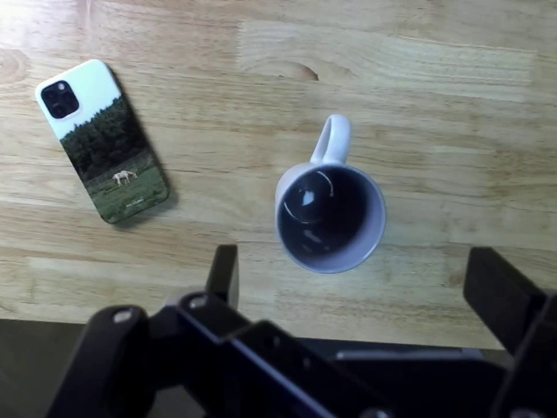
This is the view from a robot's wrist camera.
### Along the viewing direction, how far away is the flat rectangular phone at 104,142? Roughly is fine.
about 41 centimeters

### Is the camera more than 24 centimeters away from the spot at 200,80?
yes

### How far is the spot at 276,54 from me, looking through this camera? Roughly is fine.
about 42 centimeters

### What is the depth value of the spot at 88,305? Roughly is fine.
about 45 centimeters

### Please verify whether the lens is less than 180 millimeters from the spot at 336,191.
no

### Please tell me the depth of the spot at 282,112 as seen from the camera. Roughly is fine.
about 43 centimeters

